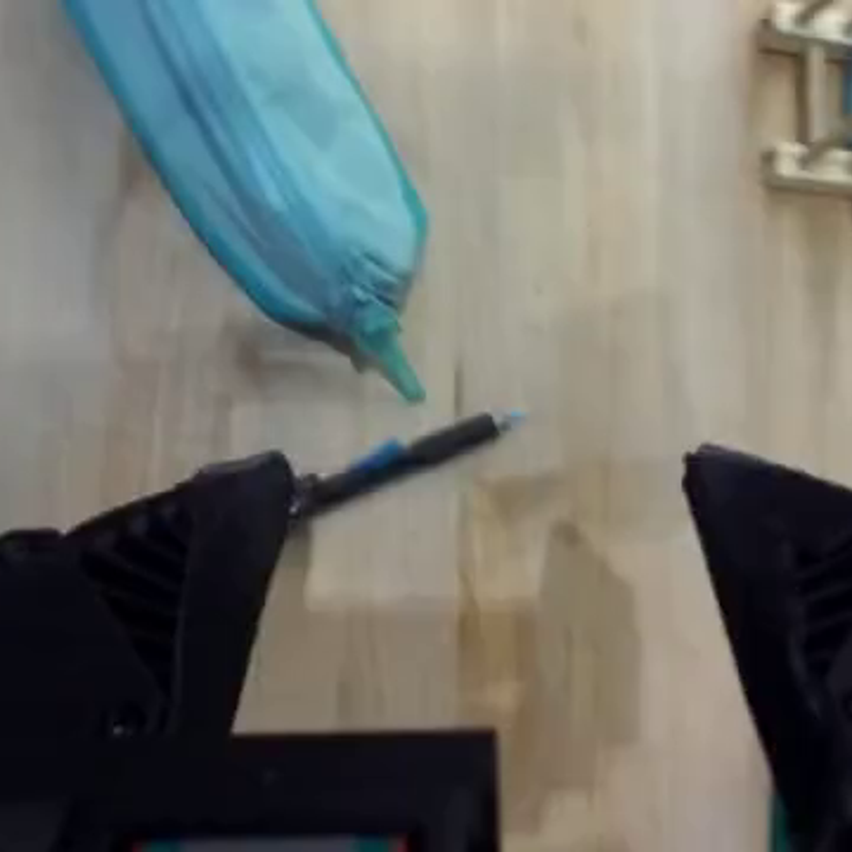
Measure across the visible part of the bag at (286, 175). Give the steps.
True size ≈ 7.9 cm
Endpoints: (195, 227), (379, 123)
Apparent size = sqrt((379 - 195)^2 + (227 - 123)^2) = 211 px
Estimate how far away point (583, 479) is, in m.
0.367
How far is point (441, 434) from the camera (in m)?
0.348
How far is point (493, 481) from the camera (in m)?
0.358
